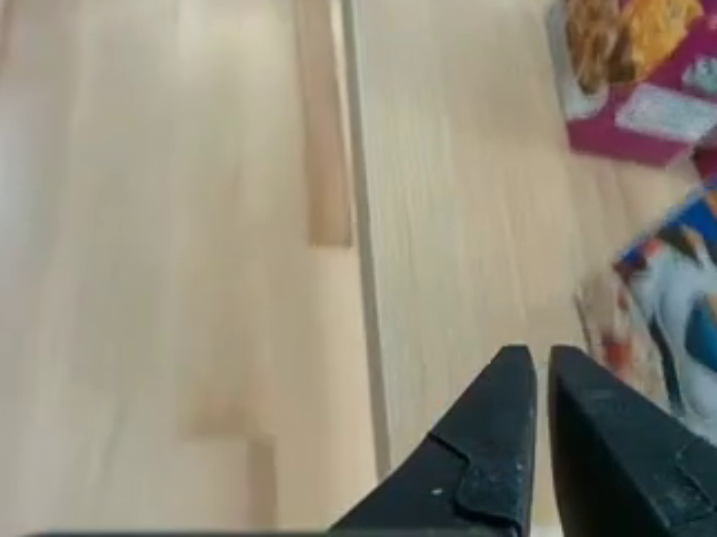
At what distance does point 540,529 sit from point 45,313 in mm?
228

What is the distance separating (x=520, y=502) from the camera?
63 mm

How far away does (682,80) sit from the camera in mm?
215

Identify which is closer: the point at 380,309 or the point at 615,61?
the point at 380,309

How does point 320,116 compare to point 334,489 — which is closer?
point 334,489

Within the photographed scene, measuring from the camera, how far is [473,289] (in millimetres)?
210

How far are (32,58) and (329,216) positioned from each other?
15.9cm

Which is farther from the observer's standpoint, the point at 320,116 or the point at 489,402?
the point at 320,116

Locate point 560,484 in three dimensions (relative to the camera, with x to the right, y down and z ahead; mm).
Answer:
(26, 28, 90)

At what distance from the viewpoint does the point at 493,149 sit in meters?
0.240

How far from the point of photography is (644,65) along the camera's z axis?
0.699ft

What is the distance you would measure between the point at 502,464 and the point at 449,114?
0.187 m

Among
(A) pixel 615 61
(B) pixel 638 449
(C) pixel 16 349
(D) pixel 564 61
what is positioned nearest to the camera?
(B) pixel 638 449

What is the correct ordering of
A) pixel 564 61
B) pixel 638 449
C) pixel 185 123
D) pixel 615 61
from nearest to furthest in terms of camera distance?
pixel 638 449
pixel 615 61
pixel 564 61
pixel 185 123

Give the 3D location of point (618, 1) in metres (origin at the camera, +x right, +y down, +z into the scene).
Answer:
(0.088, -0.091, 0.232)

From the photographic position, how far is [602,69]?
23.6cm

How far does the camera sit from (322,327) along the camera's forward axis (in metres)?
0.356

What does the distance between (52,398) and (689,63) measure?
0.267 metres

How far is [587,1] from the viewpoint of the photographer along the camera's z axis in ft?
0.824

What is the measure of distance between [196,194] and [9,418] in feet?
0.418

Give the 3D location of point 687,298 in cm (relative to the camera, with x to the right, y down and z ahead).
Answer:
(8.5, 0.8, 17.4)

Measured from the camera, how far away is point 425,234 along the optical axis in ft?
0.703
